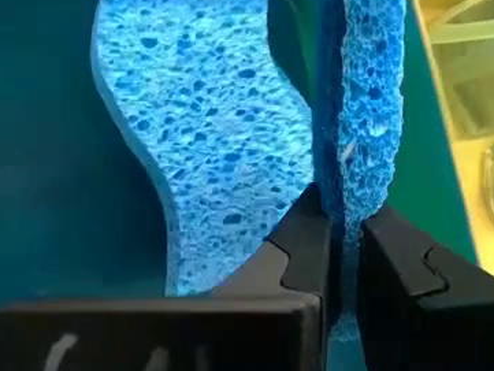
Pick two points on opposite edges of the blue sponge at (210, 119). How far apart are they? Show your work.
True size ≈ 6.2 cm
Opposite edges: (132, 146), (294, 91)
Size in pixels = sqrt((294 - 132)^2 + (146 - 91)^2) = 171 px
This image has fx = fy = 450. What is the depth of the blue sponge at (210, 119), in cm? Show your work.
Distance = focal length * true size / size in pixels = 450 * 6.2 / 171 = 16.3 cm
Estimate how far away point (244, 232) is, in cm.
14.5
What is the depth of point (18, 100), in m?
0.153
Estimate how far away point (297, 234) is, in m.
0.077
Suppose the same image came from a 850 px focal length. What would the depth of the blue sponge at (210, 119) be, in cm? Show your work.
Distance = focal length * true size / size in pixels = 850 * 6.2 / 171 = 30.8 cm
